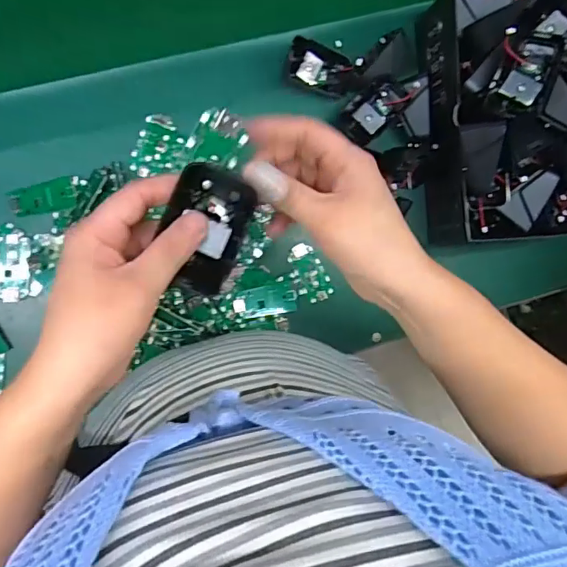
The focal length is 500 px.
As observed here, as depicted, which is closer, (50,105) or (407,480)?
(407,480)

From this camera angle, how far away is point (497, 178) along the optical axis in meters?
0.476

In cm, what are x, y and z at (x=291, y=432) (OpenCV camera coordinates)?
(0.4, 7.3, 24.5)

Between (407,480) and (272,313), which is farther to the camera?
(272,313)

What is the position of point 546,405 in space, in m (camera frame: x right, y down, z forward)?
(0.151, 0.070, 0.286)

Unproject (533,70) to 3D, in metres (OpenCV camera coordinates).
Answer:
(0.212, -0.180, 0.421)

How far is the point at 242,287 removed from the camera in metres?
0.520

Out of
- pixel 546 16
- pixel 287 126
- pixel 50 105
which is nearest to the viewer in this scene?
pixel 287 126

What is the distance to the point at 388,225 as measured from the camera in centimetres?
28.0

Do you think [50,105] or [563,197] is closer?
[563,197]

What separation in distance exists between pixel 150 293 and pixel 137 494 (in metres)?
0.093

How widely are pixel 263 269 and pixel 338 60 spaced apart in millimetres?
229

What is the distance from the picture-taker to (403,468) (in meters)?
0.202

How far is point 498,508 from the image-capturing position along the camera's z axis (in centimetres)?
18.0

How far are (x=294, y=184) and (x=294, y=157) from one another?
52mm

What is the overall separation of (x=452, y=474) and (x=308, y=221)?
151 millimetres

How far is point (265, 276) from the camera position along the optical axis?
52.9cm

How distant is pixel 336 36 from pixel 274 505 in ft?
1.482

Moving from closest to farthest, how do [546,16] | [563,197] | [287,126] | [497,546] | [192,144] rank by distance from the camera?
[497,546] < [192,144] < [287,126] < [546,16] < [563,197]

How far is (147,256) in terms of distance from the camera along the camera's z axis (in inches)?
10.02

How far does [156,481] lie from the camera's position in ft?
0.721

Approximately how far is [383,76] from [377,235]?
29.2 cm

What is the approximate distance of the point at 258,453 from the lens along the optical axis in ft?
0.773
